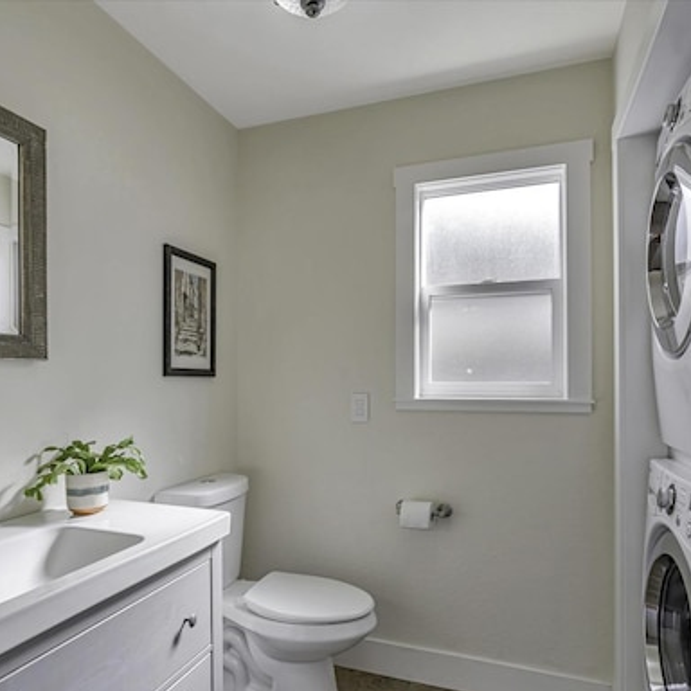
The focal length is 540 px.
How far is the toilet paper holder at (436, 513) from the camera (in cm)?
225.0
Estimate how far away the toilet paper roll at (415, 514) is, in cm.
221.5
